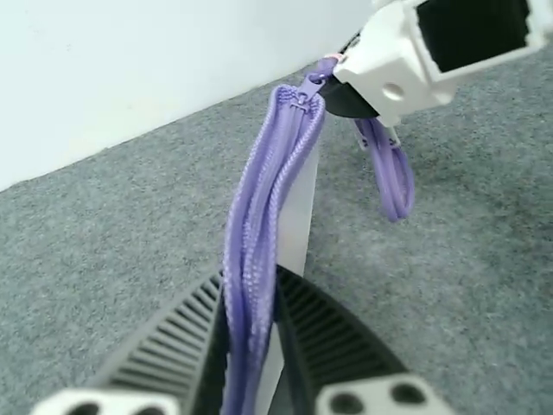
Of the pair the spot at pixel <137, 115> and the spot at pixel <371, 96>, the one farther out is the spot at pixel <137, 115>.
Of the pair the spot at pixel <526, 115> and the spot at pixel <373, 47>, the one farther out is the spot at pixel <526, 115>.
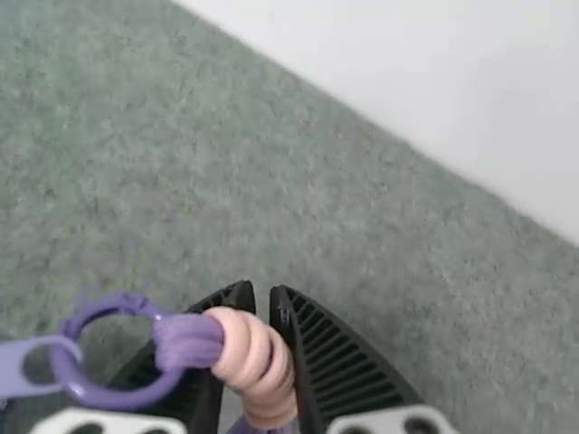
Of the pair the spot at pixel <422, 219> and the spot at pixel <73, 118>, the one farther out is the spot at pixel <422, 219>.
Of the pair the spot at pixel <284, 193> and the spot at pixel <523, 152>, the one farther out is the spot at pixel <523, 152>.
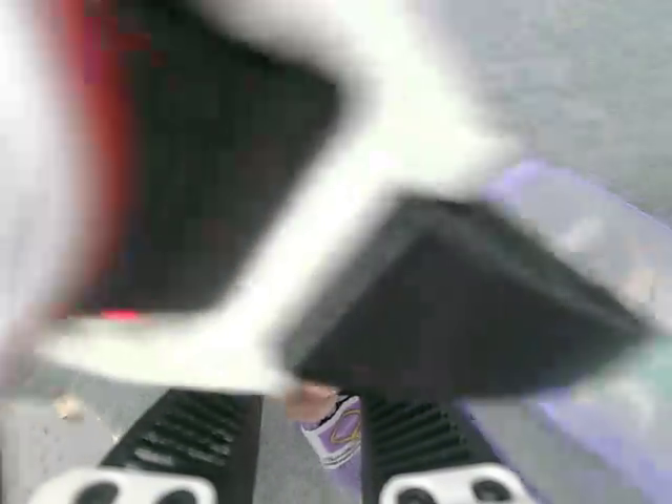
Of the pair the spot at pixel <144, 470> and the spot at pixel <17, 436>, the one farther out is the spot at pixel <17, 436>.
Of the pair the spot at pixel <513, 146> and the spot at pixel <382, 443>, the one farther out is the spot at pixel <513, 146>.
